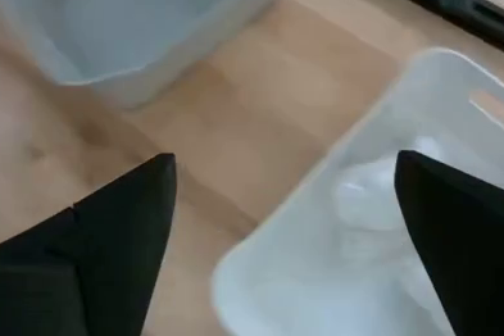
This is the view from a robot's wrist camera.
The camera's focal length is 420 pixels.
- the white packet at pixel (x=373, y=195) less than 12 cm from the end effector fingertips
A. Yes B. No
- B.
